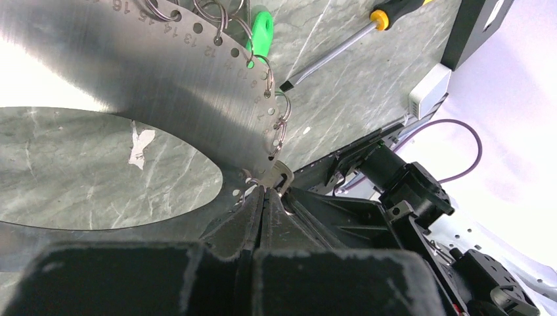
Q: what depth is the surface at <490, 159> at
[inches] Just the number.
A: 24.2
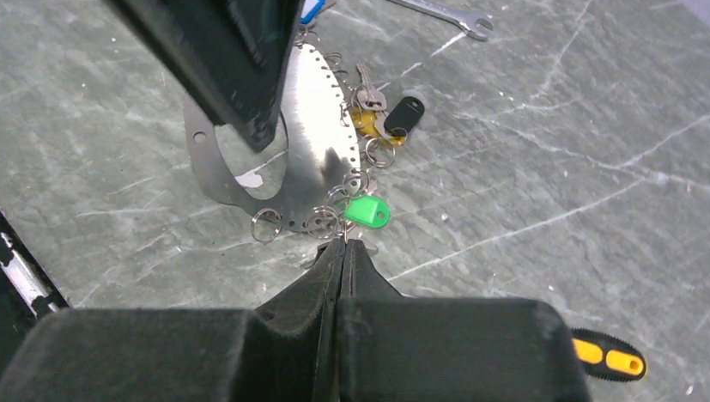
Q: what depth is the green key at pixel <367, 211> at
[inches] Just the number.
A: 10.4
